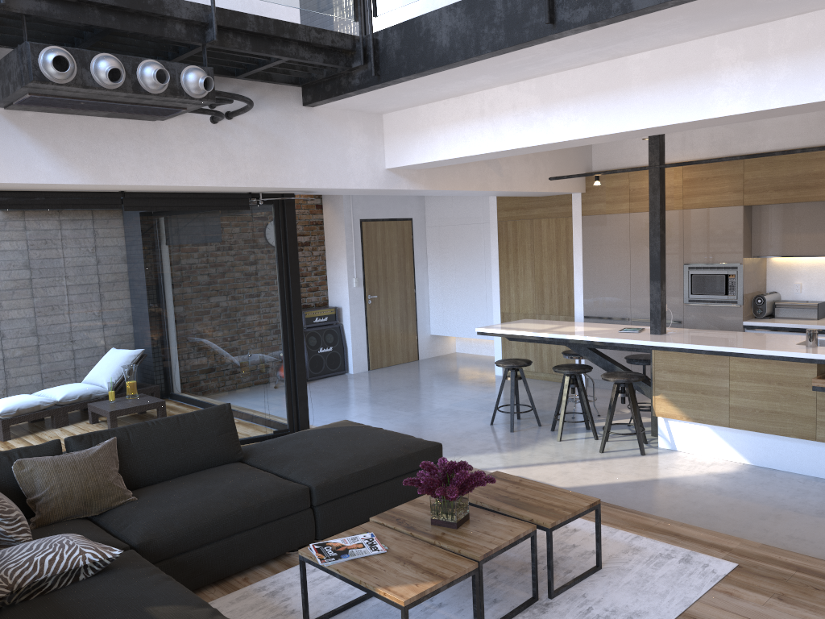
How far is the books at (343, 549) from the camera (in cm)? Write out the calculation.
Opposite edges: (313, 555), (378, 540)
Actual span ≈ 27.8 cm
Apparent span = √((378 - 313)² + (555 - 540)²) = 67 px
Focal length ≈ 710 px
Depth = focal length · actual span / apparent span = 710 · 27.8 / 67 = 294.6 cm
